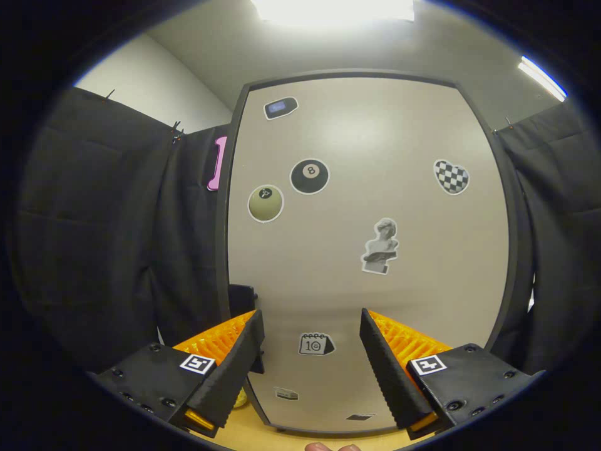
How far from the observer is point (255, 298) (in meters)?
0.219

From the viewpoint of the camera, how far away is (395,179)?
20.0 centimetres

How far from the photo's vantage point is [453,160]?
0.183 metres

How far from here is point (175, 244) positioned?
0.831 metres

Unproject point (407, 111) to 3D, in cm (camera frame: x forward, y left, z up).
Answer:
(20.3, -14.2, 18.0)

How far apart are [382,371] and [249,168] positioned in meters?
0.267

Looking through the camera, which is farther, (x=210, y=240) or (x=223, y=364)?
(x=210, y=240)

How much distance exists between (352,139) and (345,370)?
0.329 m

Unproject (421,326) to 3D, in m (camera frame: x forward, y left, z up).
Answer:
(0.172, -0.137, -0.132)

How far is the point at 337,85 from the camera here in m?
0.233

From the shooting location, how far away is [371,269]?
0.643 feet

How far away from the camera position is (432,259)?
0.181 meters

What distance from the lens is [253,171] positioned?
24.3 cm

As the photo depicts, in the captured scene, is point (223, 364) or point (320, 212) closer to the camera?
point (223, 364)

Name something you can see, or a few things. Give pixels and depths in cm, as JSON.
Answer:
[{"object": "cabinet door", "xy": [312, 259], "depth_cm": 21.1}]

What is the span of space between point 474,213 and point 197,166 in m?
1.081

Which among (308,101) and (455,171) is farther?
(308,101)

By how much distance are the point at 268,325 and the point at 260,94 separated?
393mm
